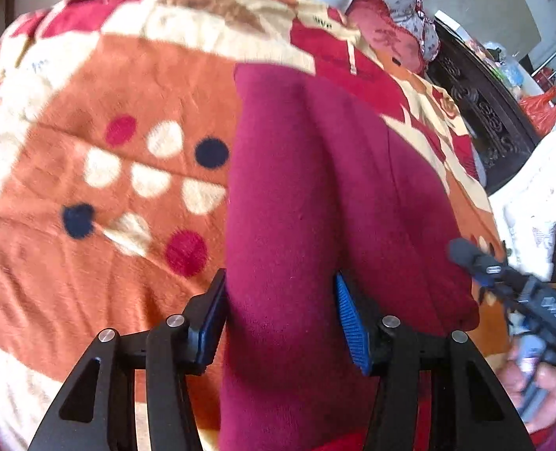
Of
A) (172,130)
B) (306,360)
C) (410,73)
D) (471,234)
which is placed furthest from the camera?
(410,73)

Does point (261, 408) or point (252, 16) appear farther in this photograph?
point (252, 16)

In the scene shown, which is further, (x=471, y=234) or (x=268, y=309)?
(x=471, y=234)

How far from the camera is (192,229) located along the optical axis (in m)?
0.159

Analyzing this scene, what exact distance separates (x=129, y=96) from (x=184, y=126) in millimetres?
68

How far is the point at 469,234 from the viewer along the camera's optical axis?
13.40 inches

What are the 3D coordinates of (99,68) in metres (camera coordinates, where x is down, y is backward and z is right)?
(-0.159, -0.158, -0.186)

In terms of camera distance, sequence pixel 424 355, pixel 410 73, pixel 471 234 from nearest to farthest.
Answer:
pixel 424 355, pixel 471 234, pixel 410 73

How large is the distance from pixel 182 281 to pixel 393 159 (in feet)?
0.581

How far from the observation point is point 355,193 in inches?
5.92

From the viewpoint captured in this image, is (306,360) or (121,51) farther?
(121,51)

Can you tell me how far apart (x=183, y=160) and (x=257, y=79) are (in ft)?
0.279

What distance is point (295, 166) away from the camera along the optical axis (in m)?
0.127

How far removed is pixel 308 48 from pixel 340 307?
430 mm

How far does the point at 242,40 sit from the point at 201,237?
0.740ft

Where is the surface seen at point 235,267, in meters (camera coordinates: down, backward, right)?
(0.019, -0.109, -0.019)

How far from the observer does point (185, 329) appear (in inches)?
2.89

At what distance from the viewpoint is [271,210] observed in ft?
0.376

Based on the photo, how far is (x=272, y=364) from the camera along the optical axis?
0.289ft

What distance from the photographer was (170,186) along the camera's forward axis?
6.49 inches

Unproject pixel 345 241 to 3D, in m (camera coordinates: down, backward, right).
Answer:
(0.009, -0.134, 0.038)

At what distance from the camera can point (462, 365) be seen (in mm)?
50

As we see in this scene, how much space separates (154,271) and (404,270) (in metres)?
0.160
